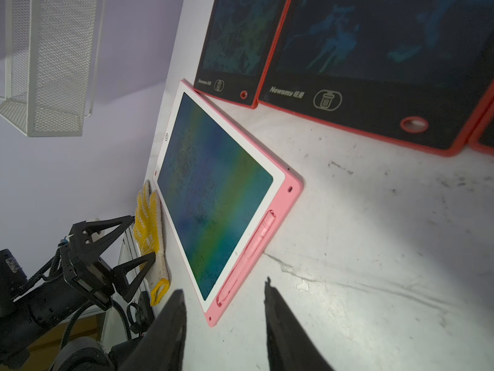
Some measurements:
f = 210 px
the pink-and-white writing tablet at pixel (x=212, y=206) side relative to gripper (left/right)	left
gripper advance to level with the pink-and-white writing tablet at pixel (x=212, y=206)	15 cm
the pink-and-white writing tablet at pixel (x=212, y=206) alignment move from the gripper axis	1 cm left, 5 cm down
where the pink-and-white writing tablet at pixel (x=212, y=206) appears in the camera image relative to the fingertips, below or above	above
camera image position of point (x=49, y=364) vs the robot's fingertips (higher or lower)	lower
